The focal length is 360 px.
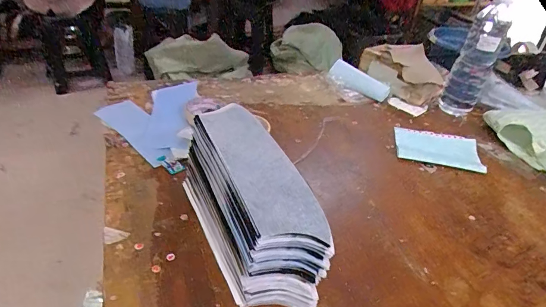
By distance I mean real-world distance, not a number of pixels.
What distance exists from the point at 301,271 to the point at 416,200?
313 mm

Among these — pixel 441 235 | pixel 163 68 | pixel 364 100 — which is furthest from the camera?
pixel 163 68

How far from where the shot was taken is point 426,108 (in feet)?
2.812

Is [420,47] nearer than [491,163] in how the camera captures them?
No

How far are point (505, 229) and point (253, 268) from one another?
1.375ft

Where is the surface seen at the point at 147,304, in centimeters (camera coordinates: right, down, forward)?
(-14.2, 17.1, 40.8)

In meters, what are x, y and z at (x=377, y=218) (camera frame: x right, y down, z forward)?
(0.162, 0.100, 0.555)

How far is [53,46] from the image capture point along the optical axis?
2265 millimetres

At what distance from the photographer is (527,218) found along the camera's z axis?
0.572 m

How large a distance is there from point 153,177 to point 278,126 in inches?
10.37

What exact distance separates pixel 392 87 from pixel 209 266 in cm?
62.8

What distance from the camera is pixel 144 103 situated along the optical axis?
30.76 inches

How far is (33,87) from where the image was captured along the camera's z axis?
1.848 meters

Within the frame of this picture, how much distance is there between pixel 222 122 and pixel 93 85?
196.1 centimetres

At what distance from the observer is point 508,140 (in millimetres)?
725

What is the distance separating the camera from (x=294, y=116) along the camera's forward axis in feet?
2.523

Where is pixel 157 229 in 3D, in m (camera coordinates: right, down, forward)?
(-0.158, 0.105, 0.491)

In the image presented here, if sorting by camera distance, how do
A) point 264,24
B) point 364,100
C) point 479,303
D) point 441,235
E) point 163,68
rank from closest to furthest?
1. point 479,303
2. point 441,235
3. point 364,100
4. point 163,68
5. point 264,24

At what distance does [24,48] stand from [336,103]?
2204 millimetres

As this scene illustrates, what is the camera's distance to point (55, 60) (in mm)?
2399

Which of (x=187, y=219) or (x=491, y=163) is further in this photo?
(x=491, y=163)

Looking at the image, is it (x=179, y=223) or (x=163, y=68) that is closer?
(x=179, y=223)

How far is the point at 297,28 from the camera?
2.260 m
